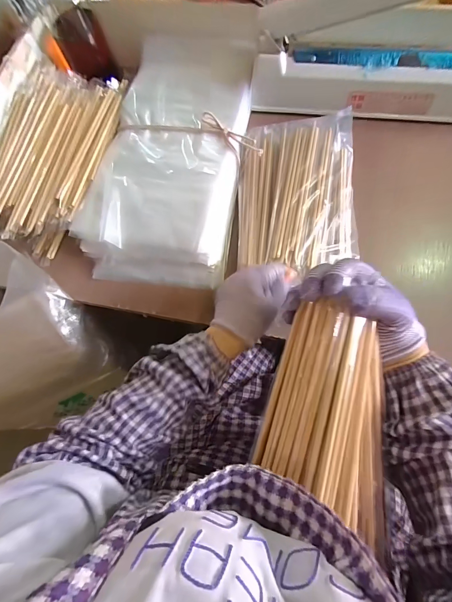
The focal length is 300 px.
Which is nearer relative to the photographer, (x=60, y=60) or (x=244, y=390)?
(x=244, y=390)

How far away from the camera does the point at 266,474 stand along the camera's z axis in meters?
0.251

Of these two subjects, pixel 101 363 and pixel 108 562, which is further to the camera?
pixel 101 363

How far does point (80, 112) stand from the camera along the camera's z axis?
0.510m

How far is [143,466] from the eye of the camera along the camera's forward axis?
0.312m

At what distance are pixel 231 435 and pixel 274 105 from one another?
0.536m

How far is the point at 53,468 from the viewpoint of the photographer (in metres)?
0.249

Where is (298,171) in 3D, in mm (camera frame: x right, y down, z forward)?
(109, -195, 455)

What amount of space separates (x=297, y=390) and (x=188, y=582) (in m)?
0.157

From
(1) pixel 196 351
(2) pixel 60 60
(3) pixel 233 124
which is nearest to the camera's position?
(1) pixel 196 351

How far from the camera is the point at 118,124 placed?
514 mm

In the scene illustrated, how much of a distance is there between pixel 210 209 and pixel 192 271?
0.094 meters

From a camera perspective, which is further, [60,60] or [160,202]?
[60,60]

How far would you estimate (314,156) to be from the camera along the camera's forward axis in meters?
0.460

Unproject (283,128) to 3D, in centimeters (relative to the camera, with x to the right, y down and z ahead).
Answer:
(9.4, -28.0, 49.2)

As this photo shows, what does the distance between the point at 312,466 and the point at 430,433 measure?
105 millimetres

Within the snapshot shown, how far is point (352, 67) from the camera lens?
18.28 inches

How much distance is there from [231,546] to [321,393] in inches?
5.10

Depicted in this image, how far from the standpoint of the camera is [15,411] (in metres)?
0.519

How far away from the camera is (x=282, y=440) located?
0.892 feet

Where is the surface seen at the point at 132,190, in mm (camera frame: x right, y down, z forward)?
(-140, -165, 452)

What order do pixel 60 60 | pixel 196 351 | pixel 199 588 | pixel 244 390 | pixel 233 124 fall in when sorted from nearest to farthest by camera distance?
pixel 199 588
pixel 196 351
pixel 244 390
pixel 233 124
pixel 60 60

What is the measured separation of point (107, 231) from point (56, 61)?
16.29 inches
